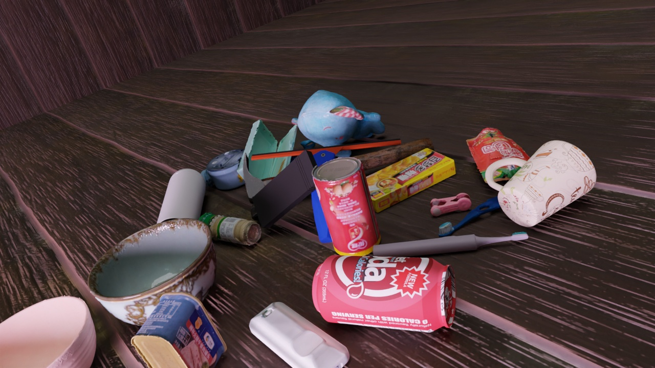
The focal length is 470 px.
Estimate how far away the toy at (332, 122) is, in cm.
90.2
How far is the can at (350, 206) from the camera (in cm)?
62.3
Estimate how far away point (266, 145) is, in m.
0.86
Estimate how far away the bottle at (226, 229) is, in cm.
74.2
